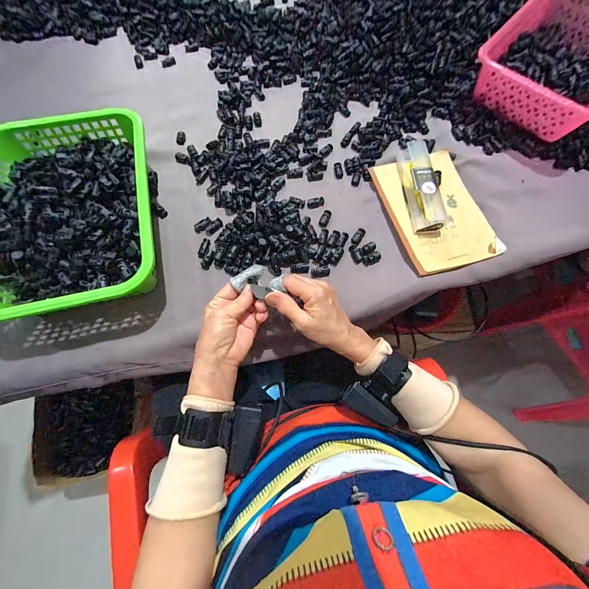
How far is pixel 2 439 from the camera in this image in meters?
0.80

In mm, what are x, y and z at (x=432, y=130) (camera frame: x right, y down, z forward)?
(255, -302, 484)

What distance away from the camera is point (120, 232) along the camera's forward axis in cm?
34.1

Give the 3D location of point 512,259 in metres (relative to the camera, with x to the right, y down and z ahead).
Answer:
(0.351, -0.057, 0.420)

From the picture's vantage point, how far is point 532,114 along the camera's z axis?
431 millimetres

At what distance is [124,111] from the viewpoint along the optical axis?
394 mm

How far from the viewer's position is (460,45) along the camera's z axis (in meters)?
0.48

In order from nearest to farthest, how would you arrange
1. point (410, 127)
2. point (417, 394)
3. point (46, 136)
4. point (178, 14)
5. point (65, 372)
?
1. point (417, 394)
2. point (65, 372)
3. point (46, 136)
4. point (410, 127)
5. point (178, 14)

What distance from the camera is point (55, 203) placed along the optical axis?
1.166 feet

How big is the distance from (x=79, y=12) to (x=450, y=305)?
3.293 ft

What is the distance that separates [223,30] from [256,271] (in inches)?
22.43

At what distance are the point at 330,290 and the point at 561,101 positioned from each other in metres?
0.46

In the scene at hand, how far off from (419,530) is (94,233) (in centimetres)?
43.9

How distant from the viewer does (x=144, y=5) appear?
0.57m

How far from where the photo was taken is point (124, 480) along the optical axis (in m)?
0.33

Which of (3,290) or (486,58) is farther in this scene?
(486,58)

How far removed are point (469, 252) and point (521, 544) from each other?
0.35 m

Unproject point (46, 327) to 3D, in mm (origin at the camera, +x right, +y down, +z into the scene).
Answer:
(-334, 44, 370)

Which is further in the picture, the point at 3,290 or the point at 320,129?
the point at 320,129

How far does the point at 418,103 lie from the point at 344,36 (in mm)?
210

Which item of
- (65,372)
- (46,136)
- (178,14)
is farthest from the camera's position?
(178,14)

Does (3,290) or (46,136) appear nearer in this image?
(3,290)

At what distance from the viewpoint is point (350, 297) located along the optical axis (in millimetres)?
399
